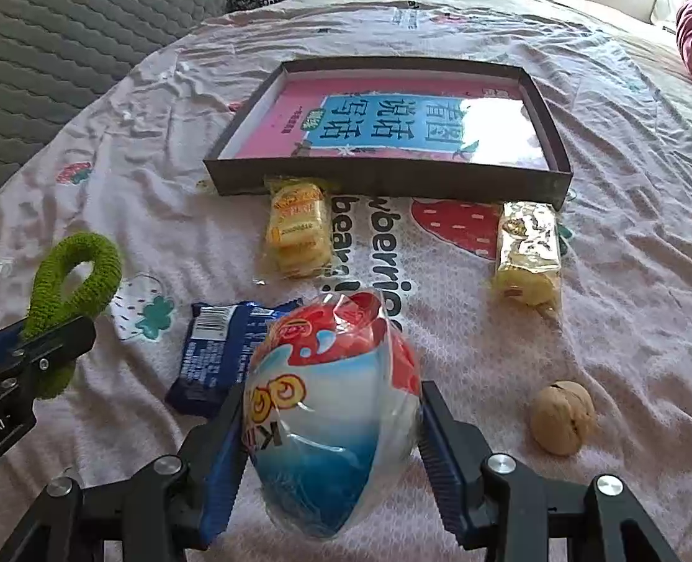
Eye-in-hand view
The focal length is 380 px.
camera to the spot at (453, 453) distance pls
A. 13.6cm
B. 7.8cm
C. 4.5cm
B.
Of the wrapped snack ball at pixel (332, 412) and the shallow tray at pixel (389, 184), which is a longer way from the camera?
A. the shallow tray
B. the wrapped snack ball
A.
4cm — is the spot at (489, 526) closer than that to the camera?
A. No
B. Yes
A.
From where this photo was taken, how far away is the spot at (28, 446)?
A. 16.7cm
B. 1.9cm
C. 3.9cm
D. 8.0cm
A.
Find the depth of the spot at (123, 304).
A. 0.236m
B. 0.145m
A.
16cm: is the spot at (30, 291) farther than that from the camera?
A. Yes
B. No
A.
